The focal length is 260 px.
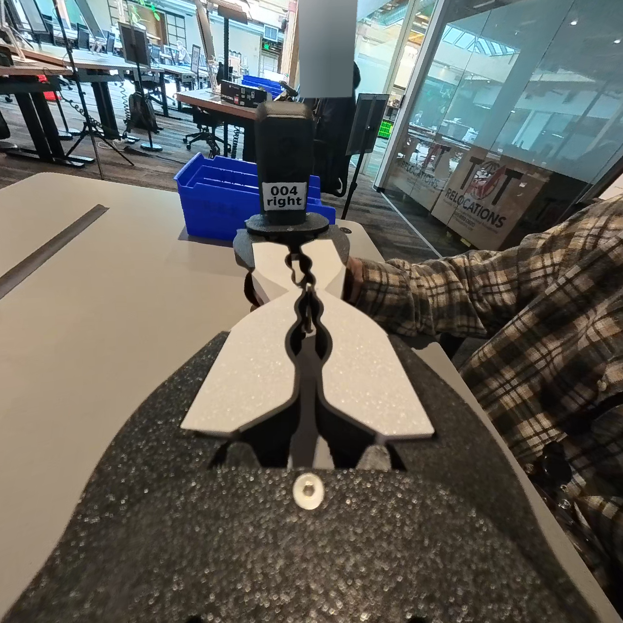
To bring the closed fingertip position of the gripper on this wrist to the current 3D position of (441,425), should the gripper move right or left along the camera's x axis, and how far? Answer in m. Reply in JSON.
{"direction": "right", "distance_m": 0.033}

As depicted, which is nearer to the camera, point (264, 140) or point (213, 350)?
point (213, 350)

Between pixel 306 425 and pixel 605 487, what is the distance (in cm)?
32.1

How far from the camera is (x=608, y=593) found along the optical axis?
0.251 m

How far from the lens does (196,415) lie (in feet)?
0.218

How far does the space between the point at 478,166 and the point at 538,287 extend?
2.946 m

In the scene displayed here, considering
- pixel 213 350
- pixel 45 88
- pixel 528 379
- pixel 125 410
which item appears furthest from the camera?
pixel 45 88

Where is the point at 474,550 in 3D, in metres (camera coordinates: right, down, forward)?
(0.027, 0.039, 0.043)

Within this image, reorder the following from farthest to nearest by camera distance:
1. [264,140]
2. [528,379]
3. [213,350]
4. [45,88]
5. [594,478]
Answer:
[45,88] → [528,379] → [594,478] → [264,140] → [213,350]

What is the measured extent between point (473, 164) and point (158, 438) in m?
3.430

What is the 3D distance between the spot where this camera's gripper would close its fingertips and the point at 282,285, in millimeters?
24

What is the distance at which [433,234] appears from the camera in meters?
3.056

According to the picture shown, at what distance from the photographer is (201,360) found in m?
0.082

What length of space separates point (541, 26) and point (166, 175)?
139.00 inches

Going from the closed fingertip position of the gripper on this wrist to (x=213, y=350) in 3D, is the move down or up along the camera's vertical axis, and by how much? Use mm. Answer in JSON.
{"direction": "down", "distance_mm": 23}

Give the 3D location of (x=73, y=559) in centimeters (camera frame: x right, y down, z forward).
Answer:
(-4.0, 4.1, 4.4)

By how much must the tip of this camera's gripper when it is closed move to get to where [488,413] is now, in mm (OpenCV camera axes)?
(263, 161, 244)

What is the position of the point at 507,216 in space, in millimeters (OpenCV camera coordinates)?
(1719, -829, 2291)

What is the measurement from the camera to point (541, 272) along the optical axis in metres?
0.362

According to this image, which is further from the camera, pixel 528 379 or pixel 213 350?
pixel 528 379

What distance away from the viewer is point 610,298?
0.307m

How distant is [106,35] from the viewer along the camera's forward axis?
12.060ft

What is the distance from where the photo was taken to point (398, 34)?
3.979 meters

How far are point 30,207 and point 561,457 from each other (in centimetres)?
87.9

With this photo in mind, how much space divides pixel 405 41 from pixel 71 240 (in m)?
5.284

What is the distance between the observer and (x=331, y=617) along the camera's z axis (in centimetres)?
3.6
